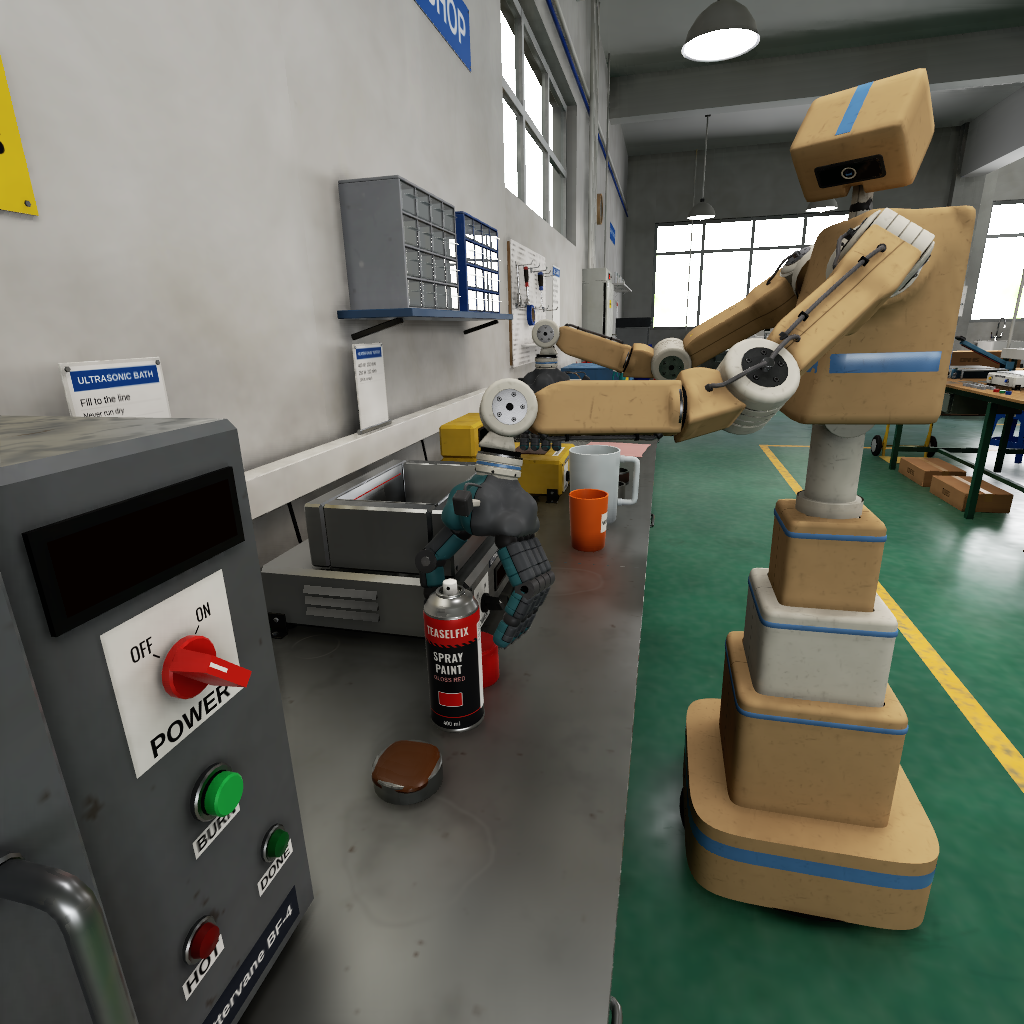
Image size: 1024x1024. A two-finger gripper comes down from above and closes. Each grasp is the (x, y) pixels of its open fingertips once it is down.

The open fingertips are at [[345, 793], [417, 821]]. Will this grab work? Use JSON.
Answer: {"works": false, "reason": "slips"}

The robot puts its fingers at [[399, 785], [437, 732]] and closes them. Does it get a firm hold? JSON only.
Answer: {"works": false, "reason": "finger_hits_object"}

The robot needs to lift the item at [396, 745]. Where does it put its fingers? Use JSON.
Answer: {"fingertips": [[363, 784], [450, 768]]}

